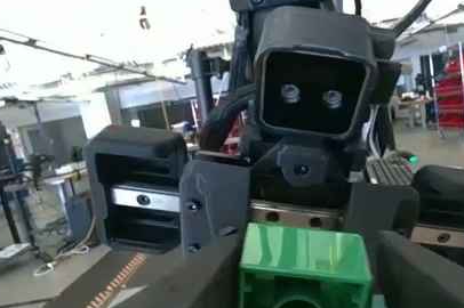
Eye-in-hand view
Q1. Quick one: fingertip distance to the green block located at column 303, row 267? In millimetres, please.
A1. 16 mm

